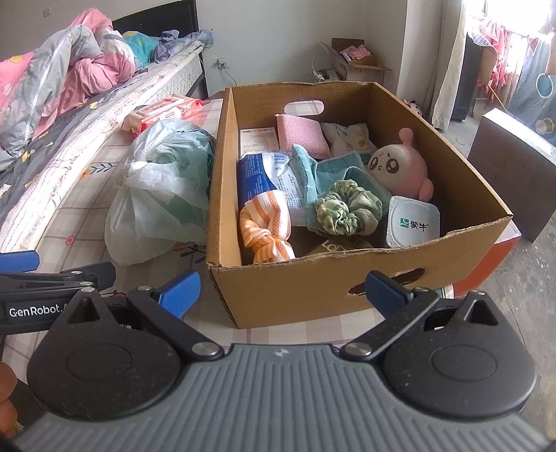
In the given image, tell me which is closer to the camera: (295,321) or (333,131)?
(295,321)

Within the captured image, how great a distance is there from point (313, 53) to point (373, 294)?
2073mm

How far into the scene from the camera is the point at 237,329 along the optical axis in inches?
9.25

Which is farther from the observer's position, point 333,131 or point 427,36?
point 427,36

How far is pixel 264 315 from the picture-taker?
0.217 m

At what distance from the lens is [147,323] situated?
0.219 ft

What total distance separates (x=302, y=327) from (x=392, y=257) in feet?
0.378

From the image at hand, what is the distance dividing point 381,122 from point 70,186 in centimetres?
63.6

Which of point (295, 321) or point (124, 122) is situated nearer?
point (295, 321)

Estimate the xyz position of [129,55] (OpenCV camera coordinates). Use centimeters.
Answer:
(-68.9, -71.3, 86.3)

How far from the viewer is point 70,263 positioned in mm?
285

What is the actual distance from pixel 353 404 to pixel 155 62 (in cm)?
158.4

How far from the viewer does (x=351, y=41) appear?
1660mm

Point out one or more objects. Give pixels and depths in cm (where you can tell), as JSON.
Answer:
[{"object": "pink cloth", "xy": [302, 134], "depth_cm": 43.2}, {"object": "pink plush doll", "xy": [400, 167], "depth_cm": 30.7}, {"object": "teal towel", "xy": [334, 170]}, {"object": "cardboard box", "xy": [306, 289], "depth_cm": 19.4}, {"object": "orange striped cloth", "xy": [268, 226], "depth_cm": 26.6}, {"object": "dark box", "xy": [511, 160]}]

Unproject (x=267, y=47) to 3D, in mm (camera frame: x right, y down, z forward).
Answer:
(-109, -1253, 1684)

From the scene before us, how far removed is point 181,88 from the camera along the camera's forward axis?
1.224m

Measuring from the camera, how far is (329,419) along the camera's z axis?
3.6 cm

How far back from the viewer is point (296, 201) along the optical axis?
0.314m
